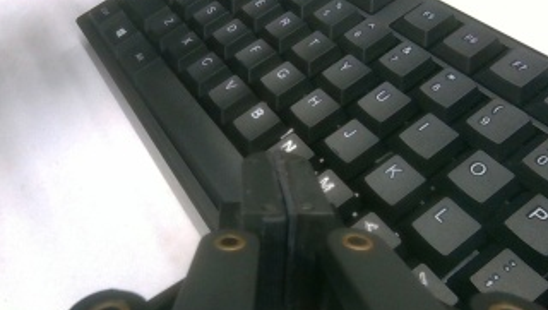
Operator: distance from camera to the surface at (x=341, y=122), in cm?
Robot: 14 cm
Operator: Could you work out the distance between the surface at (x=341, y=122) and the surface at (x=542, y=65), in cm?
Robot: 7 cm
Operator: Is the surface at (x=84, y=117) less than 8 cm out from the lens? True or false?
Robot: false
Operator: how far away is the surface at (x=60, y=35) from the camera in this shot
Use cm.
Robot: 21 cm
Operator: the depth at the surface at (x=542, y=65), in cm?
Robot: 13 cm
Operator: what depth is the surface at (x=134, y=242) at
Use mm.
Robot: 138 mm
